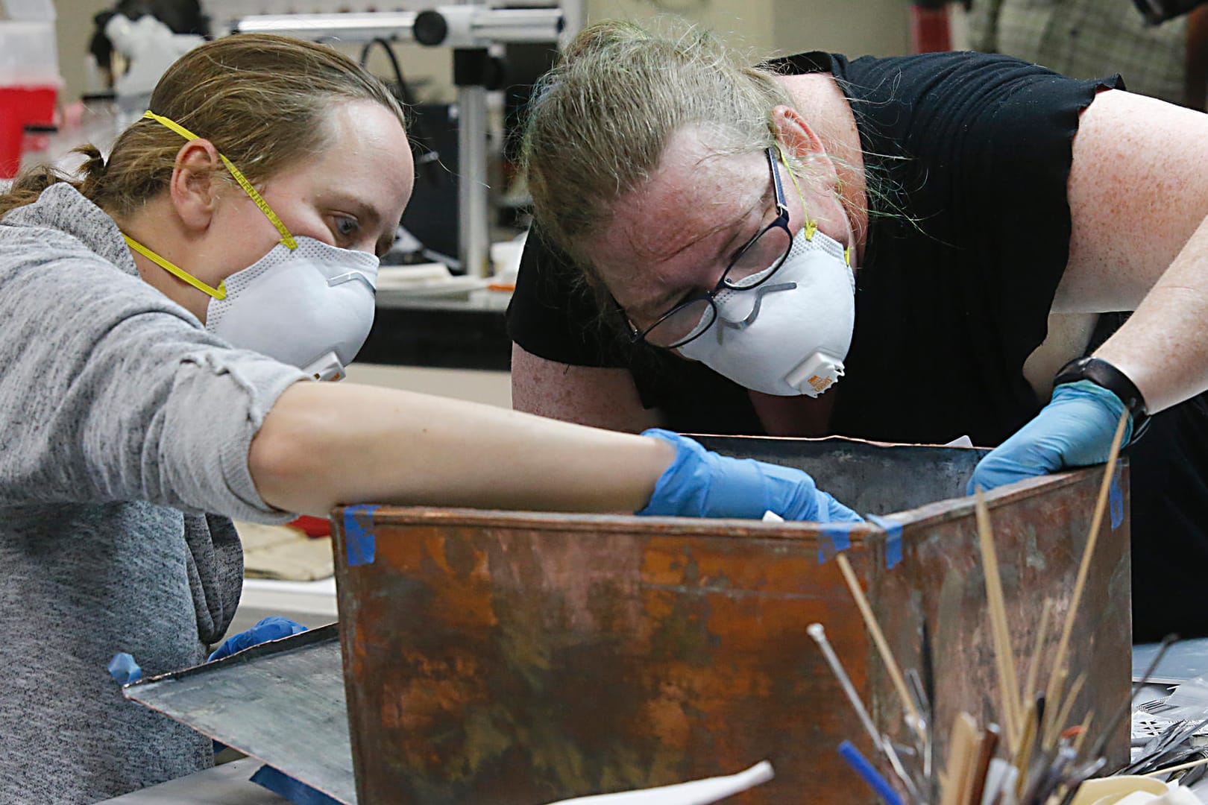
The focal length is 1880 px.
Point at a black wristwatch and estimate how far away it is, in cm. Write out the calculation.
Position in the image: (1112, 385)
Opposite edges: (1071, 361), (1147, 417)
Size in pixels = sqrt((1147 - 1071)^2 + (417 - 361)^2) = 94 px
True size: about 7.1 cm
Distance = focal length * true size / size in pixels = 1880 * 7.1 / 94 = 142.0 cm
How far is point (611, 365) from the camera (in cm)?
181.8
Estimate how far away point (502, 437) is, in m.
1.244
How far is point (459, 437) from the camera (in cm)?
123.7
